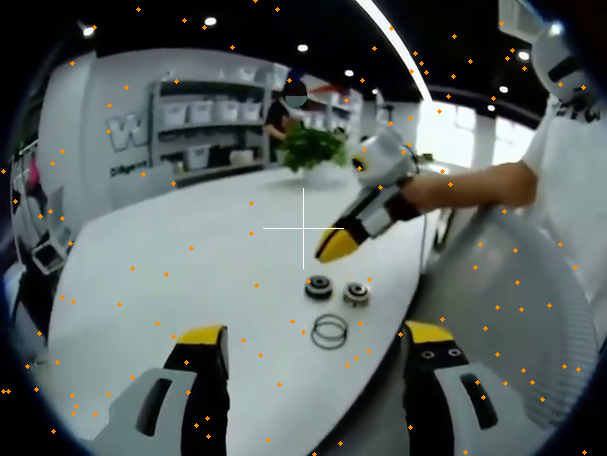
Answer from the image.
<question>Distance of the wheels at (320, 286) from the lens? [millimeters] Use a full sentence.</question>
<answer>The wheels at (320, 286) has a depth from the camera of 291 mm.</answer>
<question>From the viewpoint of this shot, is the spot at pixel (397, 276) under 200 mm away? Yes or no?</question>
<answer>No</answer>
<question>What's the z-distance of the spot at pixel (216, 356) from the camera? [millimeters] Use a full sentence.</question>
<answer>The spot at pixel (216, 356) lies at roughly 73 mm from the camera.</answer>
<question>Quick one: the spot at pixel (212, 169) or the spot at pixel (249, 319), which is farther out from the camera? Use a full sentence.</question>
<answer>Between the spot at pixel (249, 319) and the spot at pixel (212, 169), the more distant from the lens is the spot at pixel (212, 169).</answer>
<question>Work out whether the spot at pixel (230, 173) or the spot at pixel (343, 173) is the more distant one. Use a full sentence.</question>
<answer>Measured from the camera, the farther of the spot at pixel (230, 173) and the spot at pixel (343, 173) is the spot at pixel (230, 173).</answer>
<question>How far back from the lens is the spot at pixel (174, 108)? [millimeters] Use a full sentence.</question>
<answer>Relative to the camera, the spot at pixel (174, 108) sits at a depth of 1426 mm.</answer>
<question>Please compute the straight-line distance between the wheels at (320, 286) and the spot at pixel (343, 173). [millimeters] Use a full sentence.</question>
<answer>In the real scene, the wheels at (320, 286) and the spot at pixel (343, 173) are separated by 1196 mm, point to point.</answer>
